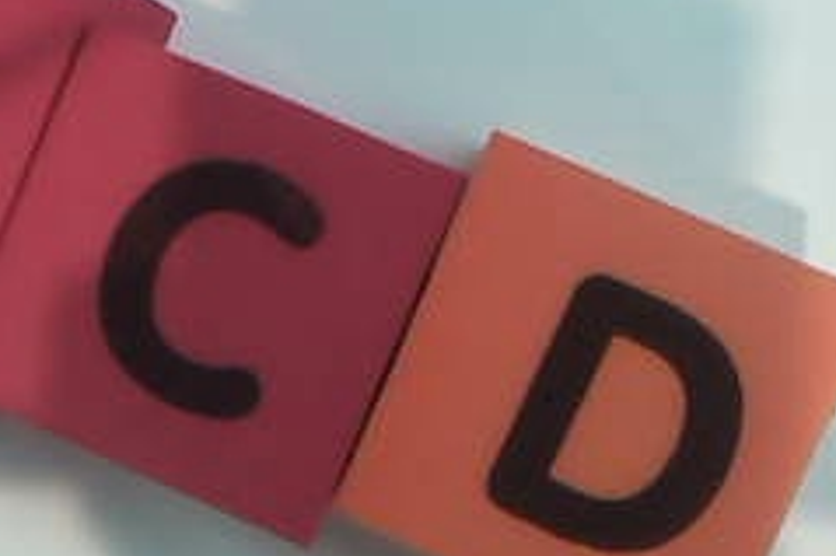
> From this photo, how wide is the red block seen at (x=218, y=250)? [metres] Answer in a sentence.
The width of the red block seen at (x=218, y=250) is 0.050 meters.
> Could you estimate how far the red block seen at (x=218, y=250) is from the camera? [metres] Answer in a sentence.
Seen from the camera, the red block seen at (x=218, y=250) lies at a depth of 0.196 meters.
